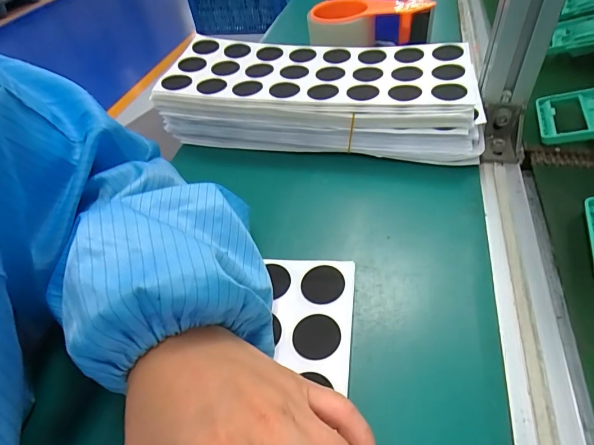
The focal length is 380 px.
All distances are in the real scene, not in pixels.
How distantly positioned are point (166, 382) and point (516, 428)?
18.4cm

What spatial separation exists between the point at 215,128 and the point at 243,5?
2239 mm

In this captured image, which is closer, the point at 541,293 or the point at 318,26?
the point at 541,293

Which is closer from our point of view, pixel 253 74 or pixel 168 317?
pixel 168 317

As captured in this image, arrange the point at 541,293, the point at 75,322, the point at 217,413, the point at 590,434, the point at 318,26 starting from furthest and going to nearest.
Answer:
the point at 318,26 > the point at 541,293 > the point at 590,434 > the point at 75,322 > the point at 217,413

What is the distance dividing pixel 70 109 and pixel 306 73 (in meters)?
0.216

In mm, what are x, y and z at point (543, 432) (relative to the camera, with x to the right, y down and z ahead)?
(132, 113, 197)

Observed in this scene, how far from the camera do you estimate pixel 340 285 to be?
0.256 m

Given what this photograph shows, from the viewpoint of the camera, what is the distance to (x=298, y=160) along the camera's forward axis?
15.02 inches

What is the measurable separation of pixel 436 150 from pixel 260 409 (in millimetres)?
273

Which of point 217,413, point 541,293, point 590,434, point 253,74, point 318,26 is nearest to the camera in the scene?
point 217,413

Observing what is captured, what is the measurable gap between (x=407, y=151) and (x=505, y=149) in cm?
9.5

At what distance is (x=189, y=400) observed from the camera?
0.155 metres

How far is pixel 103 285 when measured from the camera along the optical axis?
0.169m

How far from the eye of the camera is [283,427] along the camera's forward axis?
152 mm

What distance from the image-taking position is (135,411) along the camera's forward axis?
16.7 centimetres

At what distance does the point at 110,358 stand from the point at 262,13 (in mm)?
2495

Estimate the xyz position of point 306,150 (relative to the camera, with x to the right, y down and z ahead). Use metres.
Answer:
(0.010, -0.072, 0.377)

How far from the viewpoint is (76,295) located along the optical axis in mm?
170

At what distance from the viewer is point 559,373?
21.8 cm

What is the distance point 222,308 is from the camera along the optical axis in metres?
0.185

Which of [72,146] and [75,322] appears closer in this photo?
[75,322]

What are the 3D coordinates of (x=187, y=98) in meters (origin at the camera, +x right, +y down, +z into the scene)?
(-0.107, -0.121, 0.374)
